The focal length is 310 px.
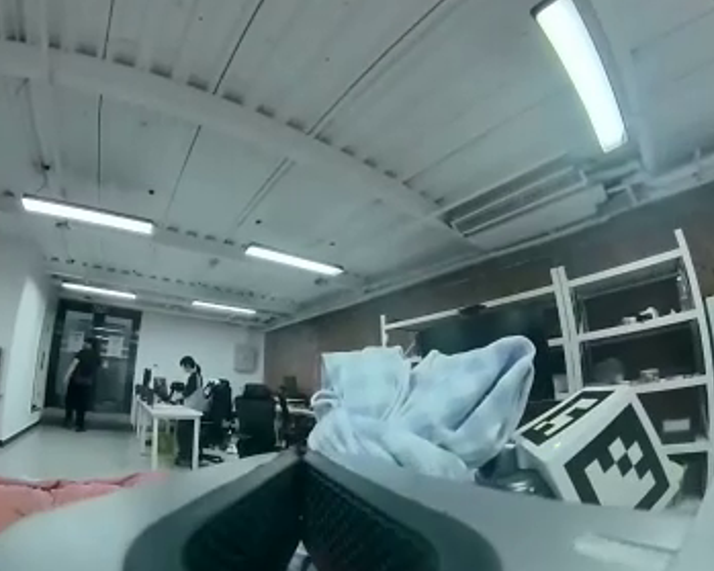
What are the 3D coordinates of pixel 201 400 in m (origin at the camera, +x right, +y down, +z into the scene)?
(-2.132, 1.607, 3.752)

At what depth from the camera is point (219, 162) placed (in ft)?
8.24

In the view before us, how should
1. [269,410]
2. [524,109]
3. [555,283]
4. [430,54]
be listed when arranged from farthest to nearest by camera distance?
[269,410]
[555,283]
[524,109]
[430,54]

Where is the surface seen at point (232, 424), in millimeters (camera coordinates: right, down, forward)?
(-1683, 1939, 3770)

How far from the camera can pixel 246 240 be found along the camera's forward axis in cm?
382.7

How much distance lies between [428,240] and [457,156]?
1.49 m

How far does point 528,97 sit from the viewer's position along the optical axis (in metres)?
2.04

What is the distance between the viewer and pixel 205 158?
2440mm

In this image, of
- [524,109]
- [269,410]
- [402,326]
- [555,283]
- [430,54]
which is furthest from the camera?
[402,326]

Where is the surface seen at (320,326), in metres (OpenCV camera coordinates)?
(-0.652, 0.738, 5.487)

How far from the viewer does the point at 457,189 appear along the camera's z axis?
10.254 ft

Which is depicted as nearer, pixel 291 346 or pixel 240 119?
pixel 240 119

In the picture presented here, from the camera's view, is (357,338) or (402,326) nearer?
(402,326)

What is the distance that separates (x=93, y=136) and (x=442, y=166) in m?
3.10

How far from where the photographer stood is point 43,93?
1.37 metres

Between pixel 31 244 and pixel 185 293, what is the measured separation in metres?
2.65

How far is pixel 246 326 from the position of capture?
16.954 ft

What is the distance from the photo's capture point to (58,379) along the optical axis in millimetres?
3770

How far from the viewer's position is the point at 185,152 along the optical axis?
2317mm

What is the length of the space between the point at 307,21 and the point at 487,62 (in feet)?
3.83

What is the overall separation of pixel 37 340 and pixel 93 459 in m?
2.62

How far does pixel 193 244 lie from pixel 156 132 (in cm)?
180.4

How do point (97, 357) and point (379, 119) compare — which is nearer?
point (379, 119)
